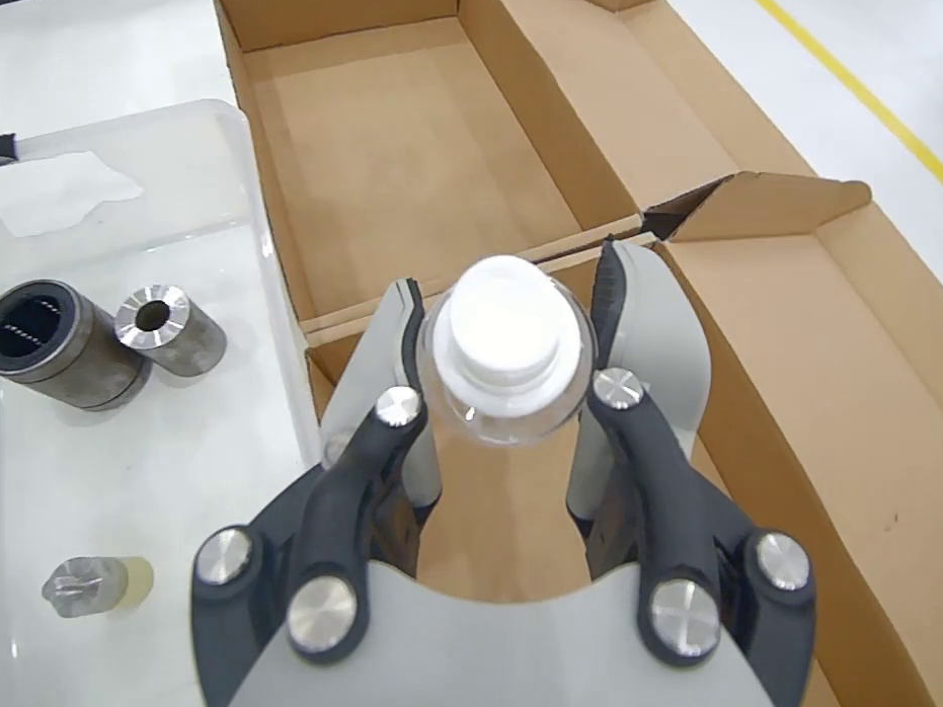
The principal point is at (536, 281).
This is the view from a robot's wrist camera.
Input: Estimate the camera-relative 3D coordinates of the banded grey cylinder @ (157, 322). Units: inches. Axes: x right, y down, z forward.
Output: (-8.1, 0.9, 10.5)
